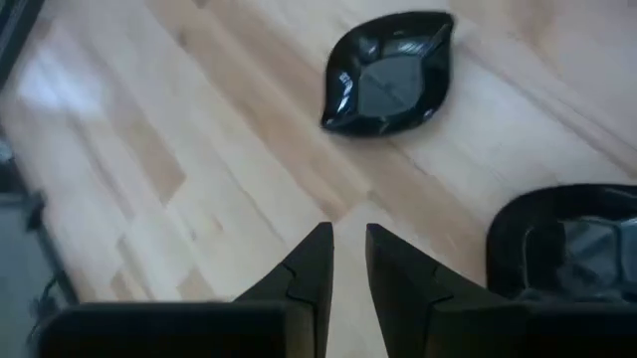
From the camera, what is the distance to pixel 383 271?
0.084 m

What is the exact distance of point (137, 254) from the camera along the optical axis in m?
0.362

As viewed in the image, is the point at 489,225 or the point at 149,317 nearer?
the point at 149,317

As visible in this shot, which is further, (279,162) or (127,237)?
(127,237)

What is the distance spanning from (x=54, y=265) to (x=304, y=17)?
449mm

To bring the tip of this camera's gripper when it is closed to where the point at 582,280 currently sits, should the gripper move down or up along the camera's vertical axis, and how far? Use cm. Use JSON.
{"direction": "down", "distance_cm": 3.6}

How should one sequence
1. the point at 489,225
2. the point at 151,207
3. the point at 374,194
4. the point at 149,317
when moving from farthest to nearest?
the point at 151,207 → the point at 374,194 → the point at 489,225 → the point at 149,317

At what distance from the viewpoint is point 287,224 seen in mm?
282

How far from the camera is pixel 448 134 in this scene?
22.9cm

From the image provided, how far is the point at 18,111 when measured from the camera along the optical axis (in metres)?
0.495

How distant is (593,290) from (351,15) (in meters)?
0.247

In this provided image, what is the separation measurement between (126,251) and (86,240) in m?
0.081

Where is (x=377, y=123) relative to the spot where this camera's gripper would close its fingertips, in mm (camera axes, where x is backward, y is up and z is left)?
(-116, 58, -30)

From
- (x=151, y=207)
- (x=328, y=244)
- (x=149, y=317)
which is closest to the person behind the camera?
(x=149, y=317)

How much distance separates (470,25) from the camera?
8.85 inches

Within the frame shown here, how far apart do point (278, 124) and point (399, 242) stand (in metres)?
0.219

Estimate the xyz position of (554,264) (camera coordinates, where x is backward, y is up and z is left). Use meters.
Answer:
(-0.178, -0.046, -0.131)

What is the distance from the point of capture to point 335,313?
0.853ft

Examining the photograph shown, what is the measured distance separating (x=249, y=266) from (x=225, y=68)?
7.59 inches

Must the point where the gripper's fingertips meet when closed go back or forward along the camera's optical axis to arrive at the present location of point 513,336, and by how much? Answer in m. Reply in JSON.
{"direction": "back", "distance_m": 0.071}

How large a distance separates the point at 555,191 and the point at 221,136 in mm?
271

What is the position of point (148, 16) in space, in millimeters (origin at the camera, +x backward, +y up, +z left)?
(-370, 190, 197)

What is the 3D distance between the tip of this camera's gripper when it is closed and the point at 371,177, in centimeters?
14.7

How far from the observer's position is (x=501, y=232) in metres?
0.193

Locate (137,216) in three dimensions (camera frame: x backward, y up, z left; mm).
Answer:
(-364, -40, 205)

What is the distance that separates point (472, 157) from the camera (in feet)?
0.727
